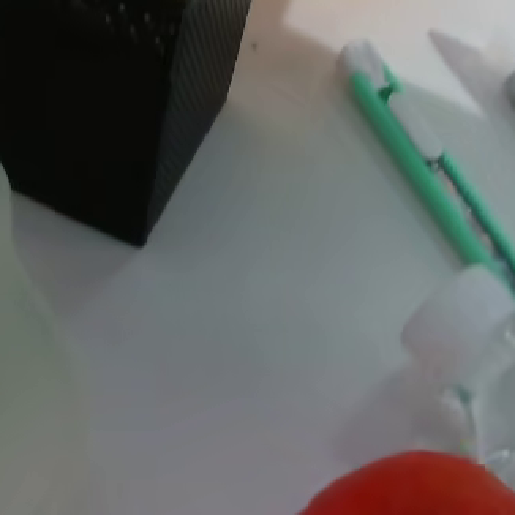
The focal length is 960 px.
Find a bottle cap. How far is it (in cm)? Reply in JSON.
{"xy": [455, 324], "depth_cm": 26.4}
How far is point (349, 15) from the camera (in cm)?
38.5
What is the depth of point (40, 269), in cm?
30.0
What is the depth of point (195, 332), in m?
0.295
